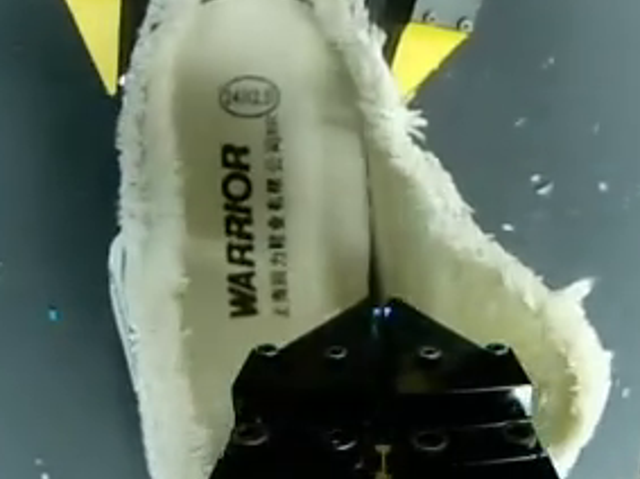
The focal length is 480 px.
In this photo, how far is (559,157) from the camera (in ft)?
0.64

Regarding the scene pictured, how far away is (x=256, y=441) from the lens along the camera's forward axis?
0.08m

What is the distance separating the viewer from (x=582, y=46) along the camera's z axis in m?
0.19

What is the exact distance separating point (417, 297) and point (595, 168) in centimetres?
13.9

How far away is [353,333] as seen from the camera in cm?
10.4

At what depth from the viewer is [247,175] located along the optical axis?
0.14 m

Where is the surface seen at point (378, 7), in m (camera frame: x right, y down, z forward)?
(0.021, -0.087, 0.163)

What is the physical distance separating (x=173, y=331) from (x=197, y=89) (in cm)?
6.8

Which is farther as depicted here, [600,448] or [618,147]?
[600,448]

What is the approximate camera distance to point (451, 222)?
0.11 m

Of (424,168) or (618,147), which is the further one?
(618,147)

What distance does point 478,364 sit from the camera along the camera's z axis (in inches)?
3.54

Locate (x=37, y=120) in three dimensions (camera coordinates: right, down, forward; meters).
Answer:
(-0.097, -0.034, 0.138)

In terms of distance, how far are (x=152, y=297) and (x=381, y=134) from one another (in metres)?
0.08

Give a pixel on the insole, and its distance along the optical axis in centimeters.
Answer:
[243, 213], 13.8 centimeters

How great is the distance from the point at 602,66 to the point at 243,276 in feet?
0.65

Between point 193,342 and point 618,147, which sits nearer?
point 193,342

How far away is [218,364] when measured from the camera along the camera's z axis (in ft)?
0.47
